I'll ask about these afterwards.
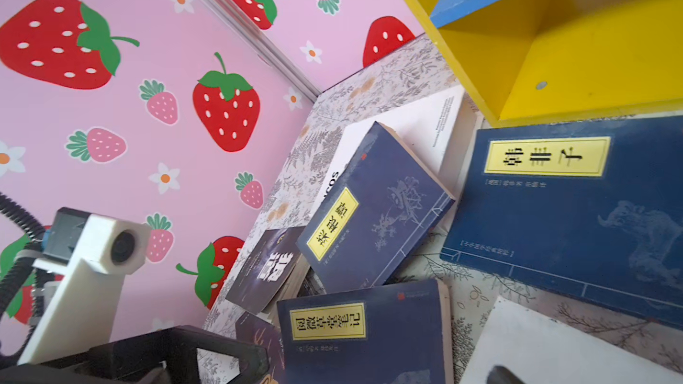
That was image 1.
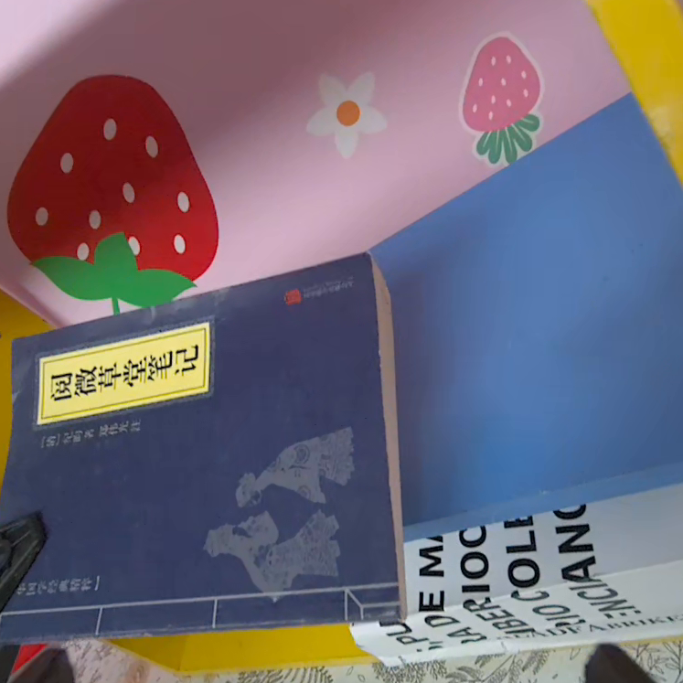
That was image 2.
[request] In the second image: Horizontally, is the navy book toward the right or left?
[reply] left
